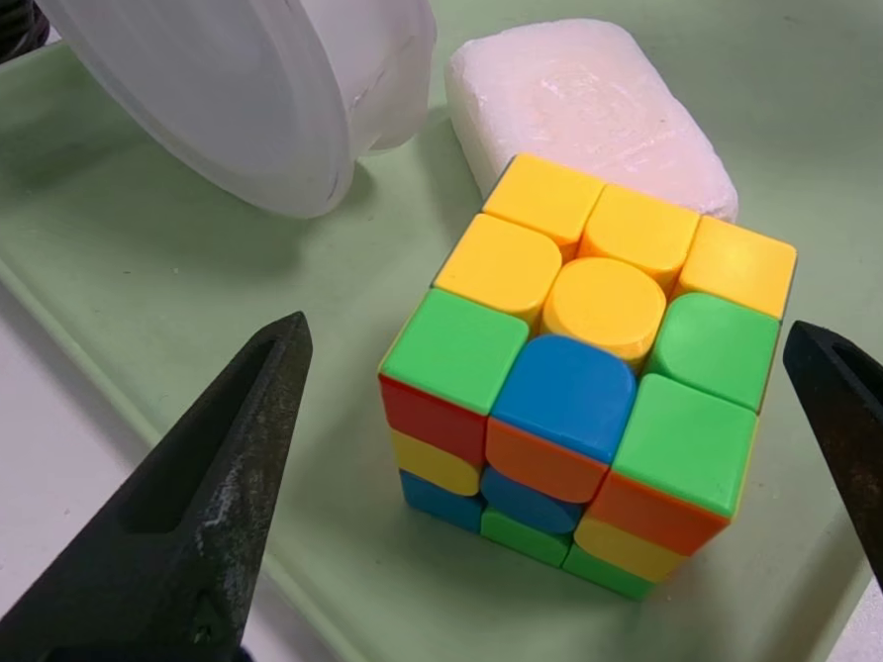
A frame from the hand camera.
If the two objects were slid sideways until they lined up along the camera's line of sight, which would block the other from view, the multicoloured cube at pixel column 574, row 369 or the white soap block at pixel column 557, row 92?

the multicoloured cube

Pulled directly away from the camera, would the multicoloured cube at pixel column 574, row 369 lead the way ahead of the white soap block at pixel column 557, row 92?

no

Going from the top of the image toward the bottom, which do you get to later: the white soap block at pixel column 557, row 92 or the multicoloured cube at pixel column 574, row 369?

the multicoloured cube

